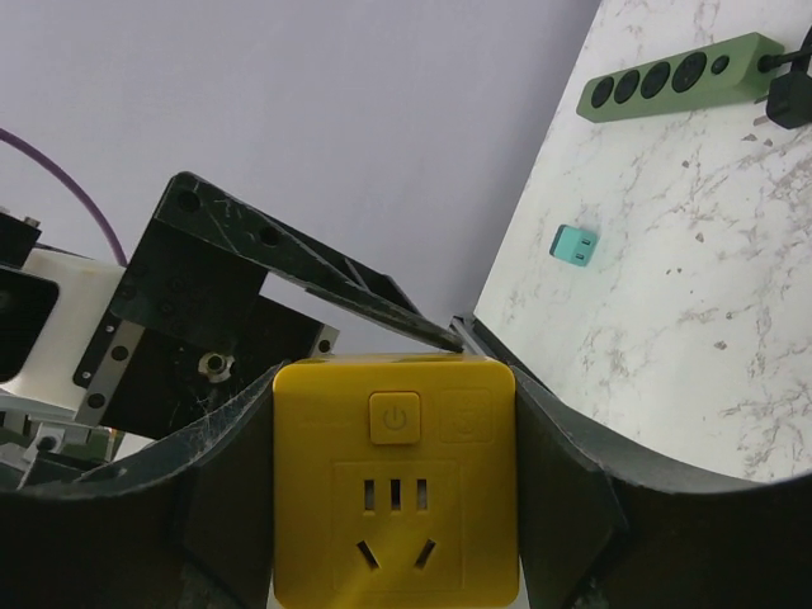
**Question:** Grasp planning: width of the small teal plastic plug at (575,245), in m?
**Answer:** I'd put it at 0.046m.

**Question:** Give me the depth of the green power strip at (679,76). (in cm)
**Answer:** I'd say 46.9cm.

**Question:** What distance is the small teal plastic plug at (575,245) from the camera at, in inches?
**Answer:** The camera is 22.7in from the small teal plastic plug at (575,245).

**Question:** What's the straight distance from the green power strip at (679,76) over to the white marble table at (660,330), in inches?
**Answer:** I'd say 9.6in.

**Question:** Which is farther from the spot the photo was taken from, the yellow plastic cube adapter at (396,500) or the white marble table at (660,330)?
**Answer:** The white marble table is further.

